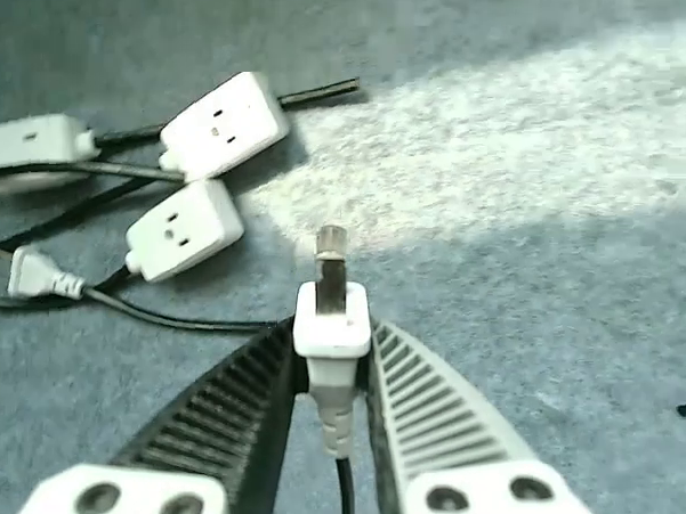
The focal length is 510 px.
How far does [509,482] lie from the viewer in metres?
0.075

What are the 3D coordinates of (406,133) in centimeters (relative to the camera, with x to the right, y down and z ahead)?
(2.8, -5.5, 22.9)

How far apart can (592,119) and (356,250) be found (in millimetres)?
113

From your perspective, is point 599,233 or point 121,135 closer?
point 599,233

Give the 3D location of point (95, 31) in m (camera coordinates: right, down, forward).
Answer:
(-0.123, -0.112, 0.255)

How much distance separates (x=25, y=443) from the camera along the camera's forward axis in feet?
0.957

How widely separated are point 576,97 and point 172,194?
0.621 ft

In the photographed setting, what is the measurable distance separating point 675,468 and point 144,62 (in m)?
0.304

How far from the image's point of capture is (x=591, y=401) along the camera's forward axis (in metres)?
0.225

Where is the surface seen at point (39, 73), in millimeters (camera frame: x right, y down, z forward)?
(-156, -94, 264)

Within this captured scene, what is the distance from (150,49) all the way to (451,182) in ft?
0.520

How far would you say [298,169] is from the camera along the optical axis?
0.241m

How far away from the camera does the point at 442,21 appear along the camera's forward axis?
0.222 m

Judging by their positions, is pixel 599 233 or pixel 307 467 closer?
pixel 599 233

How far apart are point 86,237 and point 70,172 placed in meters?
0.037

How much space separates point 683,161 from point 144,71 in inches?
9.55

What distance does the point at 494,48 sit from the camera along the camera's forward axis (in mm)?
218

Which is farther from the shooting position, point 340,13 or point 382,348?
point 340,13

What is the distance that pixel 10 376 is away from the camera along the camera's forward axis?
289 mm

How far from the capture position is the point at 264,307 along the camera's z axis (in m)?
0.253

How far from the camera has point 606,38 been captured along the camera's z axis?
0.208m

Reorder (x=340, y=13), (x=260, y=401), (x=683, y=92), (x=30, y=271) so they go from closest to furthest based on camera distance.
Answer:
(x=260, y=401), (x=683, y=92), (x=340, y=13), (x=30, y=271)

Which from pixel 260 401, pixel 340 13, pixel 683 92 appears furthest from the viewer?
pixel 340 13
